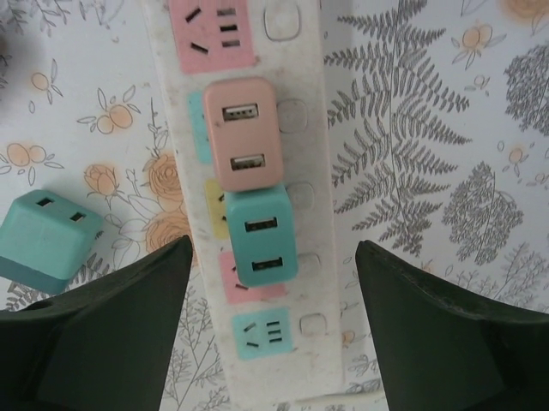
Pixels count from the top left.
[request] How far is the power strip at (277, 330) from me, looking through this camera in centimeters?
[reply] 20.5
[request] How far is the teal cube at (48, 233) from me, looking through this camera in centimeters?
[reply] 17.5
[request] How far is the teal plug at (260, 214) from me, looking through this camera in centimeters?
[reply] 13.1
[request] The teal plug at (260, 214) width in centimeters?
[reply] 2.5
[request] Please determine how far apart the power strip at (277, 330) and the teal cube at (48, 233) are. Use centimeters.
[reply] 13.8
